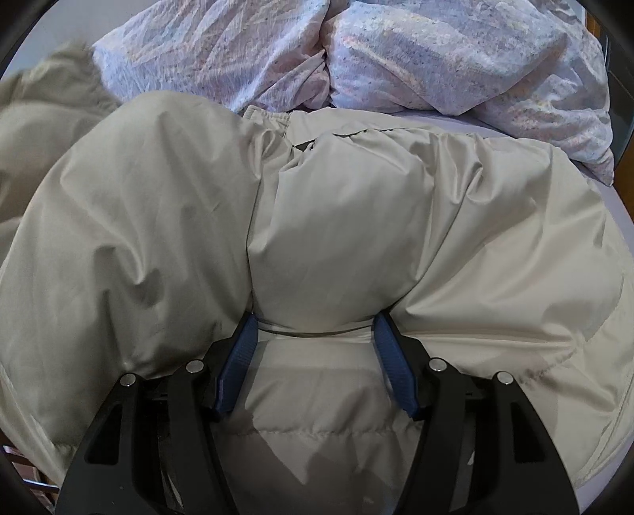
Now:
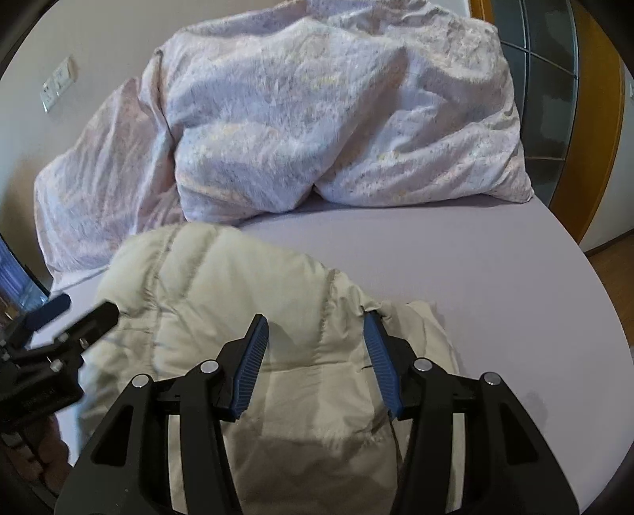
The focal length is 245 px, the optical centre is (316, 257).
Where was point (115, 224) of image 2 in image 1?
[221, 80]
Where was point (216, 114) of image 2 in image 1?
[398, 2]
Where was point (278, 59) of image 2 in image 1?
out of view
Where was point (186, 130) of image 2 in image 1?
[357, 2]
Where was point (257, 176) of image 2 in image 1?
[446, 70]
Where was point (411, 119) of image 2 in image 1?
[562, 85]
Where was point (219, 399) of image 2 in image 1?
on the gripper
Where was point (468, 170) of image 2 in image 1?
[587, 142]
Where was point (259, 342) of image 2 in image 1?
on the gripper
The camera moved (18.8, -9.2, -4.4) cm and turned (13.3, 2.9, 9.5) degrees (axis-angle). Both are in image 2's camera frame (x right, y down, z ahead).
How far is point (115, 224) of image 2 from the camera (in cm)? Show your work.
In image 1: (221, 80)
Lens distortion: too large to triangulate
Depth by eye: about 32.7 cm
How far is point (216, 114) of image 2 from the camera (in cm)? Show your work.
In image 1: (398, 2)
Lens distortion: too large to triangulate
Depth by eye: about 28.5 cm
